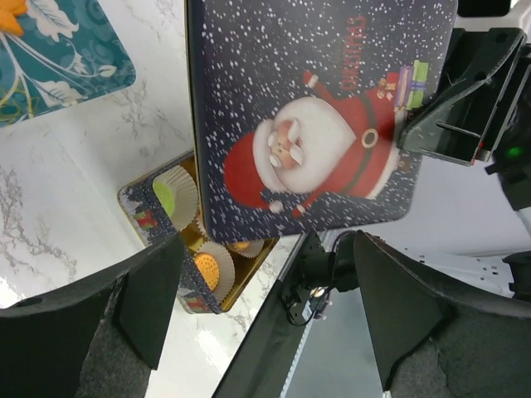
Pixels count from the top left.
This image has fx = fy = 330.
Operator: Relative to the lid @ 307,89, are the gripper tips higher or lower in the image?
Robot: Lower
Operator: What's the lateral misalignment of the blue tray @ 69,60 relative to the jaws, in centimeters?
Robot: 19.6 cm left
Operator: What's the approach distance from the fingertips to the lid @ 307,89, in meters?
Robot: 0.087 m
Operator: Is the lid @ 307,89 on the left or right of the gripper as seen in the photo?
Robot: Right
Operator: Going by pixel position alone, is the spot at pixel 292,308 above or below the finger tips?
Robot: Below
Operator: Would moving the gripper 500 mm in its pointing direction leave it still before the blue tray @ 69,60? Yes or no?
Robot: No
